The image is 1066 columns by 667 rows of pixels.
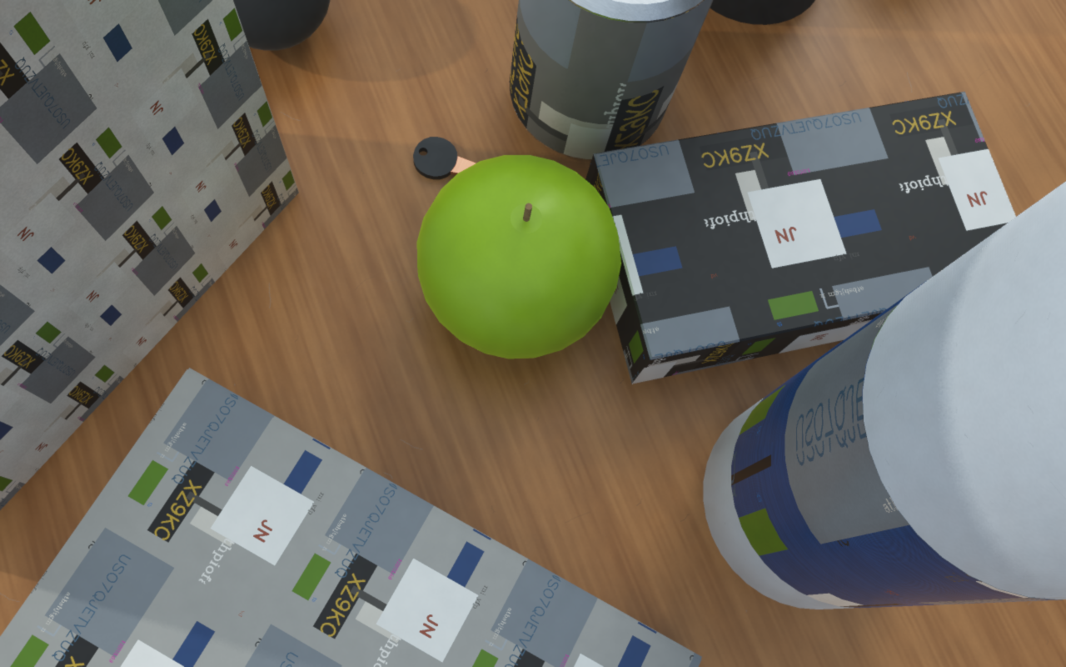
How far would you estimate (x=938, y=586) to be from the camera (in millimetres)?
247

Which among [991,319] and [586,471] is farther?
[586,471]

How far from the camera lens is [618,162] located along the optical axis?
38.2 centimetres

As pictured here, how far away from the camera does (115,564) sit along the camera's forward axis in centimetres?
32.8

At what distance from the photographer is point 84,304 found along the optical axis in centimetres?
31.6

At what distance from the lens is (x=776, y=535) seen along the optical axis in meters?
0.31

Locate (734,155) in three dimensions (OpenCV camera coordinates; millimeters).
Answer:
(84, -74, 387)

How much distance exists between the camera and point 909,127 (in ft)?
1.31

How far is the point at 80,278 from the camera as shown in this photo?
0.999 feet

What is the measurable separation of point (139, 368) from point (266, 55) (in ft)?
0.51

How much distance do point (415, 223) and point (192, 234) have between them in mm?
97

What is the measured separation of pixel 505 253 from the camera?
329 mm

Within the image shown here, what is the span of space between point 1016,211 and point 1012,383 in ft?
1.00

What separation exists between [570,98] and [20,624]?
0.919 ft

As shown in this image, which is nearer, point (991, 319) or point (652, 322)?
point (991, 319)

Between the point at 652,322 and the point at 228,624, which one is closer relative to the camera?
the point at 228,624

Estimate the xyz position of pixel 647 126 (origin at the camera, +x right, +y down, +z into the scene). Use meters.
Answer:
(0.050, -0.091, 0.406)
